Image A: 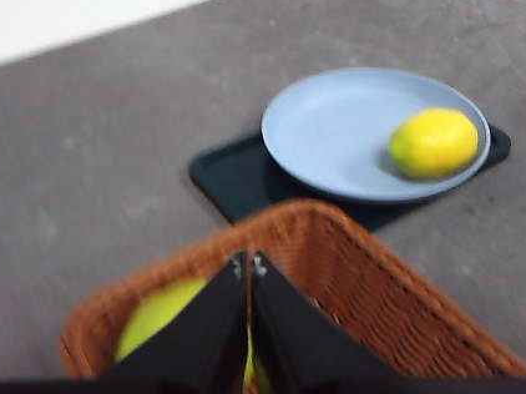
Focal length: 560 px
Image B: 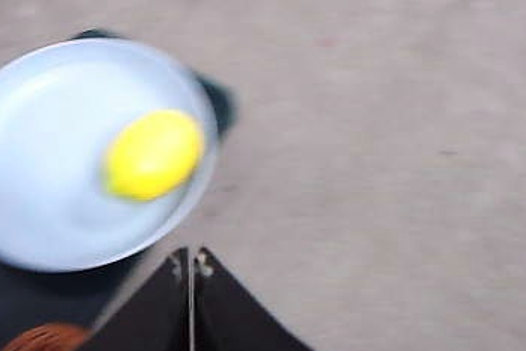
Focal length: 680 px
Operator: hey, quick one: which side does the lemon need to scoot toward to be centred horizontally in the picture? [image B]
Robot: right
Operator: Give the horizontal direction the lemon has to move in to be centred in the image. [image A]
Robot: left
